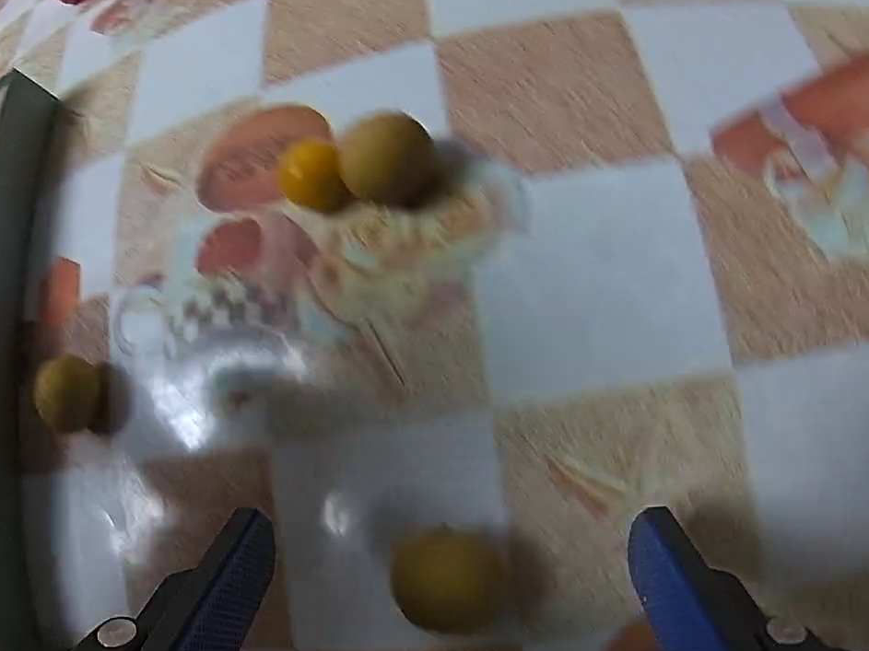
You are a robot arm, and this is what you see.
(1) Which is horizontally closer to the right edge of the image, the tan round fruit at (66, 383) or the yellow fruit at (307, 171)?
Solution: the yellow fruit
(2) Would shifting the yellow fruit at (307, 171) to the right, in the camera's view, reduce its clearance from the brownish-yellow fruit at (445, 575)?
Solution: yes
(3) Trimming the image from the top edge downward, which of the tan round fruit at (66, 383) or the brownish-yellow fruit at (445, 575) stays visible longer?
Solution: the brownish-yellow fruit
